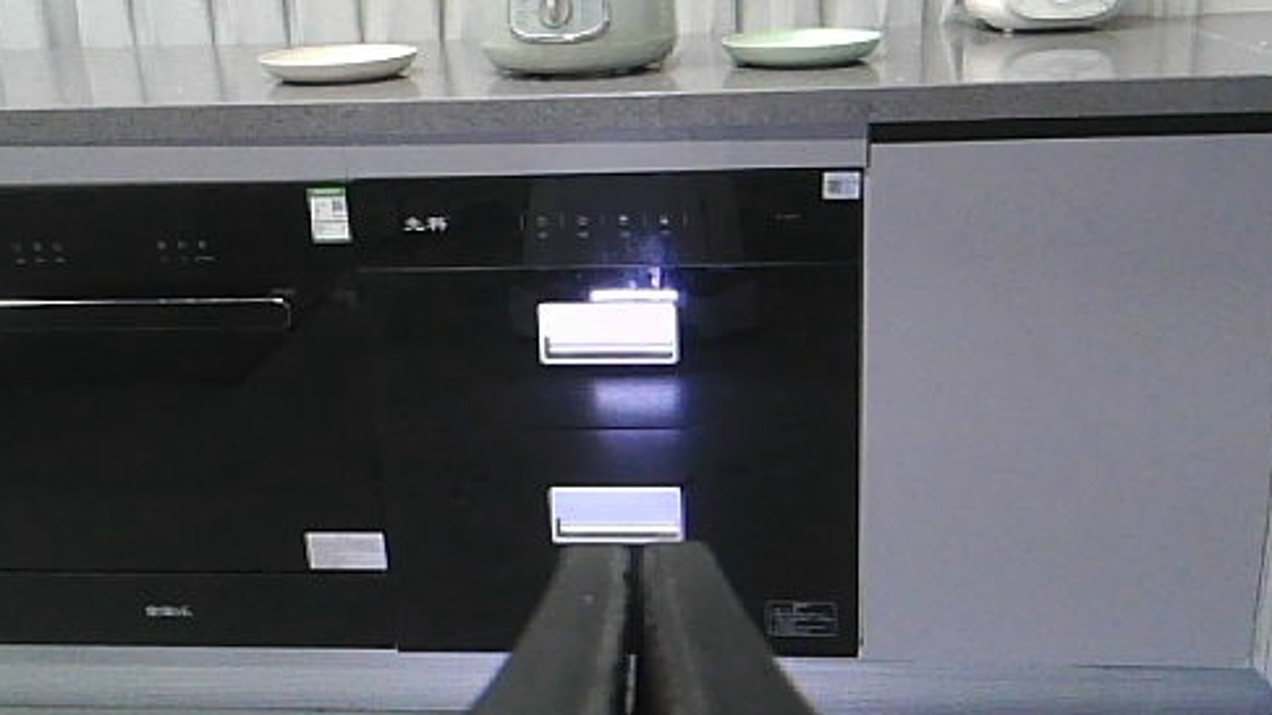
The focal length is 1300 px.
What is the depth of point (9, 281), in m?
1.55
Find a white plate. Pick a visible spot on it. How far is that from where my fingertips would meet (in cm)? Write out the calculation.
Where the fingertips would meet: pixel (639, 640), depth ≈ 12.0 cm
White plate: pixel (367, 61), depth ≈ 157.2 cm
Ahead = object depth - fingertip depth = 157.2 - 12.0 = 145.2 cm
Right of the fingertips ≈ -32.7 cm
Down from the fingertips ≈ -33.7 cm
Straight-line distance = √(ahead² + right² + down²) = √(145.2² + (-32.7)² + (-33.7)²) = 152.6 cm
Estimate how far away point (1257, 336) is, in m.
1.44
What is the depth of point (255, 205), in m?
1.50
